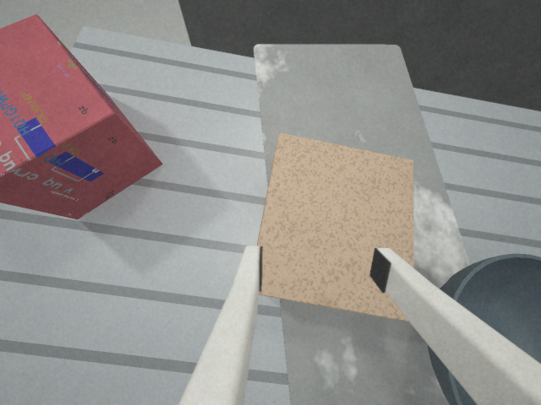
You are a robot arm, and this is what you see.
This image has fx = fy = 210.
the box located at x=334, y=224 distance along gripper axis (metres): 0.057
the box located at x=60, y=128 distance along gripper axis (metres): 0.046
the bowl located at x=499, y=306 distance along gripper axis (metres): 0.066
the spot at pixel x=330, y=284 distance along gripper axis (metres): 0.032
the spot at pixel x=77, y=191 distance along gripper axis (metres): 0.071
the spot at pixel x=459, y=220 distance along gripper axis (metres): 0.118
